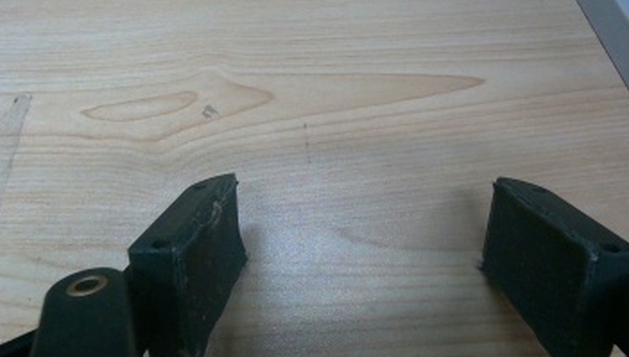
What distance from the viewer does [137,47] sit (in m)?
0.146

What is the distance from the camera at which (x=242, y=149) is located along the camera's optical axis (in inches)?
4.82

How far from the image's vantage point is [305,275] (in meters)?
0.102

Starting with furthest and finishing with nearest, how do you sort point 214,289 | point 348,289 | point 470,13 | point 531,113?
1. point 470,13
2. point 531,113
3. point 348,289
4. point 214,289

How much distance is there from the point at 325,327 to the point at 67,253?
0.073 m

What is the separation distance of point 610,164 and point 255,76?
0.387 feet

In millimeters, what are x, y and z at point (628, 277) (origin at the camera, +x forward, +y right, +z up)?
(60, 51, -16)

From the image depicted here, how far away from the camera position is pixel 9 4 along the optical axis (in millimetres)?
158

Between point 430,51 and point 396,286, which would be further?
point 430,51

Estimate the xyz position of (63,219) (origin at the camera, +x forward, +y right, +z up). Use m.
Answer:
(0.112, -0.071, -0.012)

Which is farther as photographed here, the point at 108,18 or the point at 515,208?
the point at 108,18

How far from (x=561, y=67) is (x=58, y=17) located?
189 millimetres

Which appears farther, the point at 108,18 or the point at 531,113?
the point at 108,18

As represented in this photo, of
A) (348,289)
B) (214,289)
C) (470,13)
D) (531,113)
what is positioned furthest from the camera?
(470,13)

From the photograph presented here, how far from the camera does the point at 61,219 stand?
0.112 metres

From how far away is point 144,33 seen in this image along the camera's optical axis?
149mm

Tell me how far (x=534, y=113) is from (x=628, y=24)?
0.157 feet

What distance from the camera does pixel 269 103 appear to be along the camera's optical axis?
132mm

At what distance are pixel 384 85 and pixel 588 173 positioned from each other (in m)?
0.069

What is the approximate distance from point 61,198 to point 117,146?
0.022m

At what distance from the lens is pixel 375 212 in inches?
4.36

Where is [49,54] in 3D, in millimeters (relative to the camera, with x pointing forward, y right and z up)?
(144, -96, 45)

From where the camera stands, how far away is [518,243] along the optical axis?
0.255 ft
